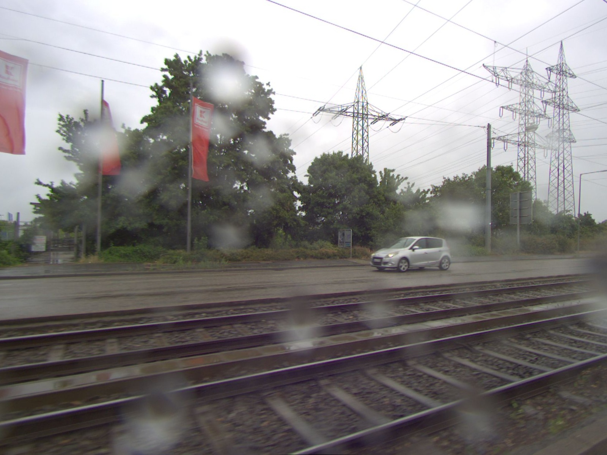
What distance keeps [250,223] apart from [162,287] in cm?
1823

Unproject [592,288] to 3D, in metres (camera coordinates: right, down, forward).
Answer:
(8.46, 1.72, 10.60)

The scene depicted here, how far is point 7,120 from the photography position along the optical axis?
57.9ft

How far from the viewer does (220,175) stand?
1098 inches

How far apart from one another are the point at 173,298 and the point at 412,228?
22.8m

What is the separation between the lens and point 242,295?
30.7 ft

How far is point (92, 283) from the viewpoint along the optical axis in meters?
12.2

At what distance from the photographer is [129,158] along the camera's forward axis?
2412cm

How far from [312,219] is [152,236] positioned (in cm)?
1549

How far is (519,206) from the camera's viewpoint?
35628 millimetres

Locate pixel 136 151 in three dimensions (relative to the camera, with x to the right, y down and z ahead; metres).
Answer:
(-11.64, -5.08, 26.57)

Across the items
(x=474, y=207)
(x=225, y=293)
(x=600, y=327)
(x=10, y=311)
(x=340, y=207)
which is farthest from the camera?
(x=474, y=207)

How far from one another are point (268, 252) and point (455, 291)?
13984 mm

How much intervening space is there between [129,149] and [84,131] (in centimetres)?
305

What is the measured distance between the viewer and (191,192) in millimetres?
24565

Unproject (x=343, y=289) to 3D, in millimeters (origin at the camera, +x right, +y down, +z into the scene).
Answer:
(1137, 1656, 10368)

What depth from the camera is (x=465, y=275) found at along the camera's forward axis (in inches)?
553

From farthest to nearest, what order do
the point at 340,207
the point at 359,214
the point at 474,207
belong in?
the point at 474,207 → the point at 359,214 → the point at 340,207

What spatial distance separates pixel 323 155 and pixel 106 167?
54.5 ft

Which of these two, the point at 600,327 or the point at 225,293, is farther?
the point at 225,293

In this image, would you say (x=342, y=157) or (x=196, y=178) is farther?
(x=342, y=157)

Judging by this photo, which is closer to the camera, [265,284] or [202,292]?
[202,292]

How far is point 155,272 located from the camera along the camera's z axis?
644 inches
